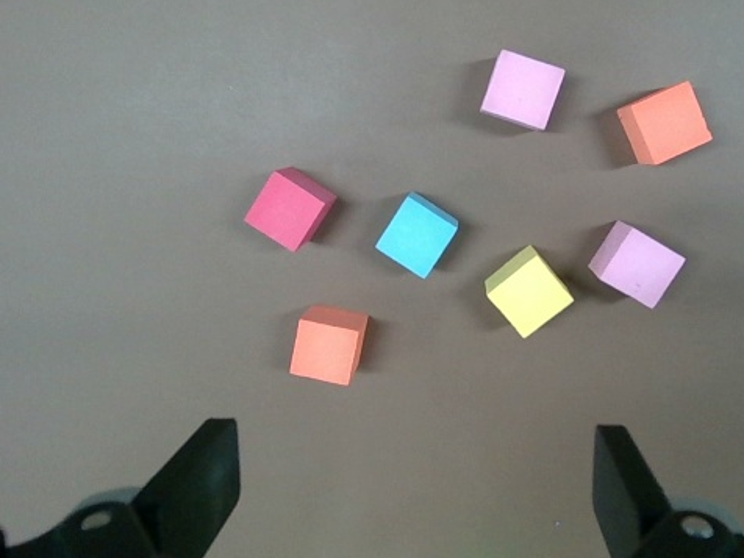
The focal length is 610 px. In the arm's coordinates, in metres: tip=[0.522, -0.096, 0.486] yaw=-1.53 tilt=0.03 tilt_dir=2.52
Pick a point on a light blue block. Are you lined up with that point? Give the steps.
Light blue block: pixel (416, 236)
Going straight down, the gripper lands at: (452, 241)
Gap right in the image ≈ -0.036 m
Gap up in the image ≈ 0.005 m
Image right, in the arm's axes = (cos(yaw), sin(yaw)) = (cos(-1.53), sin(-1.53)) = (0.041, -0.999)
Image up, in the arm's axes = (-sin(yaw), cos(yaw)) = (0.999, 0.041)
Move = gap right × image right + gap up × image up = -0.036 × (0.041, -0.999) + 0.005 × (0.999, 0.041) = (0.004, 0.036) m
Goal = tip + move = (0.522, -0.096) + (0.004, 0.036) = (0.526, -0.060) m
Distance to move = √(0.004² + 0.036²) = 0.036 m
Lined up (within 0.02 m)? 0.036 ≥ 0.02, so no
